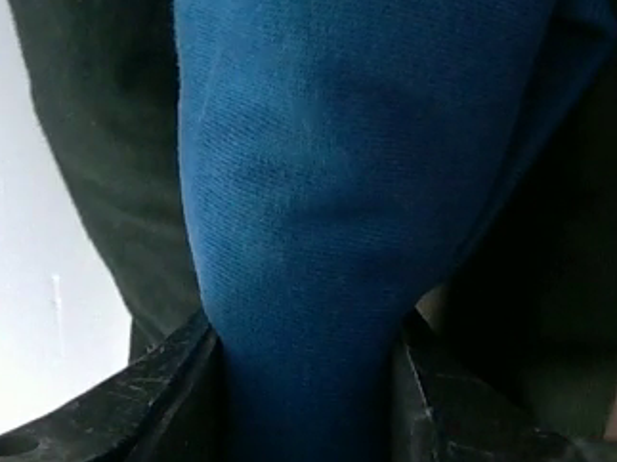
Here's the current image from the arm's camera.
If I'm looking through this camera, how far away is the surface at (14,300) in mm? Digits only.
246
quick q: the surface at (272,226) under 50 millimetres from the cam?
no
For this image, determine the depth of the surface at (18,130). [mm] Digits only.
223
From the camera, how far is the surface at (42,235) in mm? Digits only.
239
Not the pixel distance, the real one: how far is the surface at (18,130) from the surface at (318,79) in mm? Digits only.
153
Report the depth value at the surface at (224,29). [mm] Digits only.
100
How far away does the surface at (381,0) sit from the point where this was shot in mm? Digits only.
93
